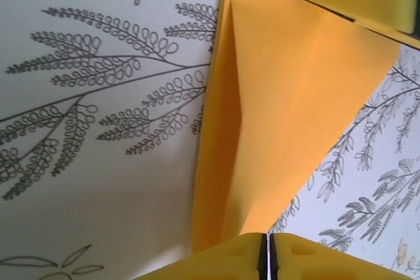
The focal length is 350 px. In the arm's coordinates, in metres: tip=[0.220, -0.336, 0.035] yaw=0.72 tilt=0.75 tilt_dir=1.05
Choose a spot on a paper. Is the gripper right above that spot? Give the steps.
Paper: at (286, 85)
Where the gripper would land: (229, 221)
Gap right in the image ≈ 0.025 m
Gap up in the image ≈ 0.039 m
Image right, in the arm's axes = (cos(yaw), sin(yaw)) = (cos(0.72), sin(0.72)) = (0.752, 0.659)
Image up, in the arm's axes = (-sin(yaw), cos(yaw)) = (-0.659, 0.752)
Move = gap right * image right + gap up * image up = 0.025 * (0.752, 0.659) + 0.039 * (-0.659, 0.752) = (-0.007, 0.046) m
New position = tip + move = (0.220, -0.336) + (-0.007, 0.046) = (0.213, -0.290) m
Length of the move = sqrt((-0.007)^2 + 0.046^2) = 0.047 m
Lined up (within 0.02 m)? 0.047 >= 0.02, so no
